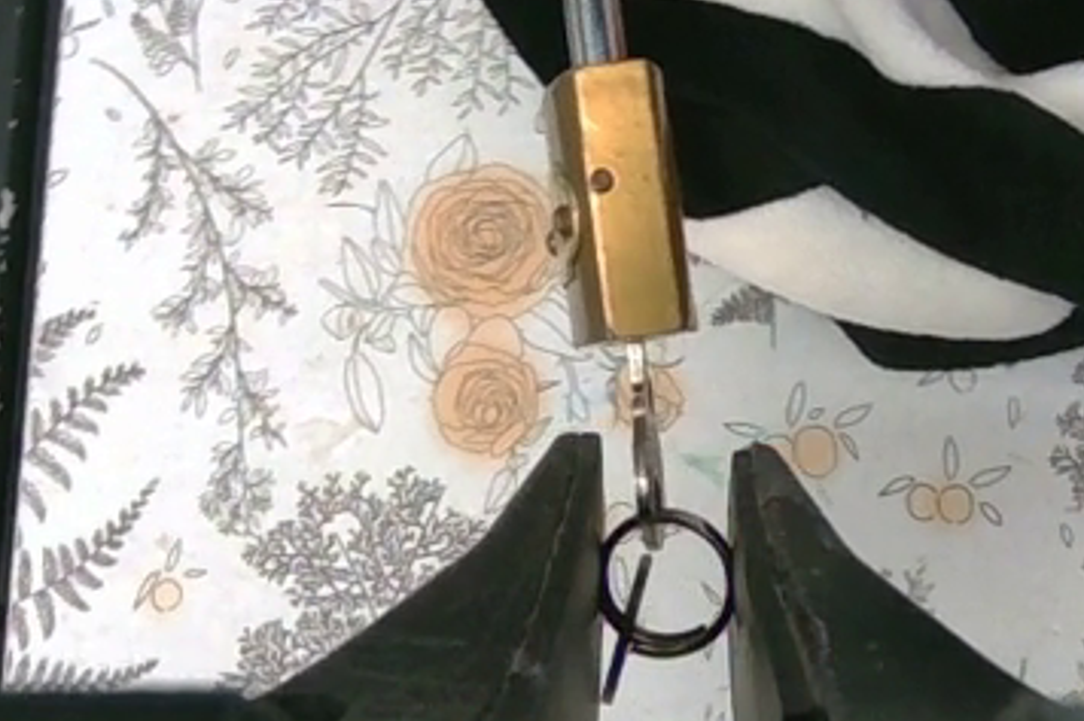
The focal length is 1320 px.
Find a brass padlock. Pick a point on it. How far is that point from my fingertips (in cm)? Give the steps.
Where the fingertips would meet: pixel (668, 475), depth ~ 14.9 cm
Brass padlock: pixel (604, 98), depth ~ 12.2 cm
Ahead = object depth - fingertip depth = 12.2 - 14.9 = -2.7 cm
Right of the fingertips ~ -0.6 cm
Down from the fingertips ~ -3.8 cm
Straight-line distance = sqrt(ahead**2 + right**2 + down**2) = sqrt((-2.7)**2 + (-0.6)**2 + (-3.8)**2) = 4.7 cm
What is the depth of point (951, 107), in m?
0.260
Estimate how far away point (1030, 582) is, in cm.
32.1
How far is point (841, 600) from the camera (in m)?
0.096
